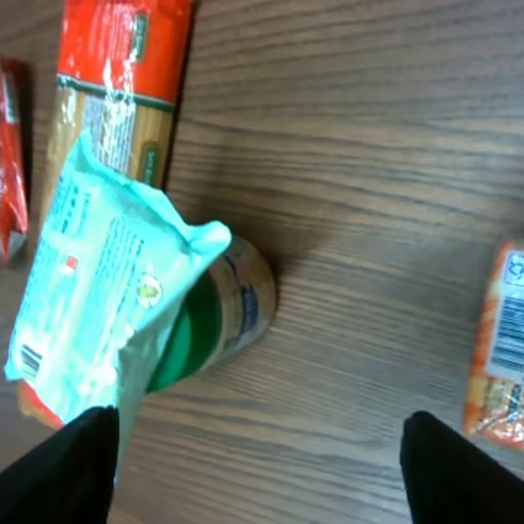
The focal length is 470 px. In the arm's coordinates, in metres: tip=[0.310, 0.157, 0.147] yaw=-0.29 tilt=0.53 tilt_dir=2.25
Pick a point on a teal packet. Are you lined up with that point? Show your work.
Teal packet: pixel (99, 277)
Where the gripper would land: (401, 293)
Offset right in the picture: about -0.092 m
Offset up in the picture: about 0.017 m
Picture right, in the arm's axes = (cos(yaw), sin(yaw)) = (cos(-0.29), sin(-0.29)) = (0.958, -0.286)
Picture up, in the arm's axes = (-sin(yaw), cos(yaw)) = (0.286, 0.958)
Move = offset right * picture right + offset up * picture up = -0.092 * (0.958, -0.286) + 0.017 * (0.286, 0.958) = (-0.083, 0.043) m
Goal = tip + move = (0.310, 0.157) + (-0.083, 0.043) = (0.227, 0.200) m
Distance to move = sqrt((-0.083)^2 + 0.043^2) = 0.093 m
Lined up (within 0.02 m)? 0.093 >= 0.02, so no
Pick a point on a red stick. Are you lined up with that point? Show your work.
Red stick: pixel (12, 153)
Where the gripper would land: (401, 293)
Offset right in the picture: about -0.268 m
Offset up in the picture: about 0.076 m
Picture right, in the arm's axes = (cos(yaw), sin(yaw)) = (cos(-0.29), sin(-0.29)) = (0.958, -0.286)
Picture up, in the arm's axes = (-sin(yaw), cos(yaw)) = (0.286, 0.958)
Move = offset right * picture right + offset up * picture up = -0.268 * (0.958, -0.286) + 0.076 * (0.286, 0.958) = (-0.235, 0.149) m
Goal = tip + move = (0.310, 0.157) + (-0.235, 0.149) = (0.075, 0.306) m
Distance to move = sqrt((-0.235)^2 + 0.149^2) = 0.278 m
Lined up (within 0.02 m)? 0.278 >= 0.02, so no
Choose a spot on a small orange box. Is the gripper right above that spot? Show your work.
Small orange box: pixel (523, 347)
Where the gripper would land: (401, 293)
Offset right in the picture: about 0.051 m
Offset up in the picture: about -0.004 m
Picture right, in the arm's axes = (cos(yaw), sin(yaw)) = (cos(-0.29), sin(-0.29)) = (0.958, -0.286)
Picture up, in the arm's axes = (-sin(yaw), cos(yaw)) = (0.286, 0.958)
Move = offset right * picture right + offset up * picture up = 0.051 * (0.958, -0.286) + (-0.004) * (0.286, 0.958) = (0.048, -0.018) m
Goal = tip + move = (0.310, 0.157) + (0.048, -0.018) = (0.358, 0.139) m
Distance to move = sqrt(0.048^2 + (-0.018)^2) = 0.051 m
Lined up (within 0.02 m)? 0.051 >= 0.02, so no
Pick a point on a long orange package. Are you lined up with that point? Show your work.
Long orange package: pixel (117, 80)
Where the gripper would land: (401, 293)
Offset right in the picture: about -0.149 m
Offset up in the picture: about 0.109 m
Picture right, in the arm's axes = (cos(yaw), sin(yaw)) = (cos(-0.29), sin(-0.29)) = (0.958, -0.286)
Picture up, in the arm's axes = (-sin(yaw), cos(yaw)) = (0.286, 0.958)
Move = offset right * picture right + offset up * picture up = -0.149 * (0.958, -0.286) + 0.109 * (0.286, 0.958) = (-0.112, 0.147) m
Goal = tip + move = (0.310, 0.157) + (-0.112, 0.147) = (0.198, 0.304) m
Distance to move = sqrt((-0.112)^2 + 0.147^2) = 0.185 m
Lined up (within 0.02 m)? 0.185 >= 0.02, so no
